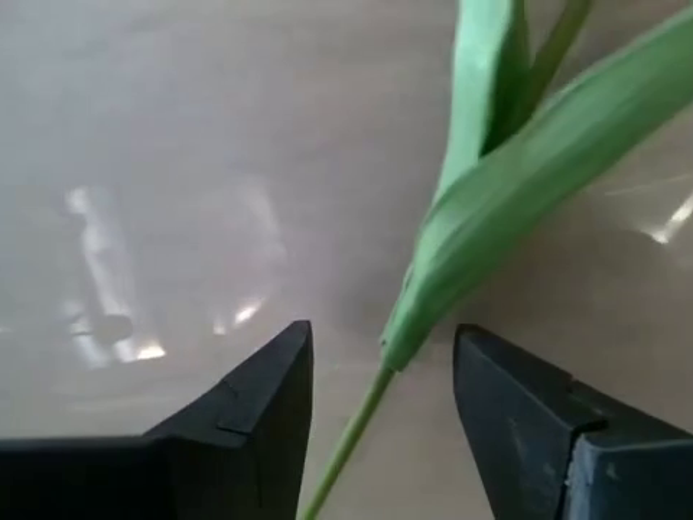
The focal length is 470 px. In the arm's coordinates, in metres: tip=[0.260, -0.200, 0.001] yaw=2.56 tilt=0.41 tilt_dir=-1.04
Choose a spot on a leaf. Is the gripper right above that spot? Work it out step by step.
Leaf: pixel (555, 137)
Where the gripper would land: (393, 339)
Offset right in the picture ≈ 0.031 m
Offset up in the picture ≈ 0.043 m
Picture right, in the arm's axes = (cos(yaw), sin(yaw)) = (cos(2.56), sin(2.56)) = (-0.836, 0.549)
Picture up, in the arm's axes = (-sin(yaw), cos(yaw)) = (-0.549, -0.836)
Move = offset right × picture right + offset up × picture up = 0.031 × (-0.836, 0.549) + 0.043 × (-0.549, -0.836) = (-0.050, -0.019) m
New position = tip + move = (0.260, -0.200) + (-0.050, -0.019) = (0.210, -0.219) m
Distance to move = √((-0.050)² + (-0.019)²) = 0.053 m
Lined up (within 0.02 m)? 0.053 ≥ 0.02, so no
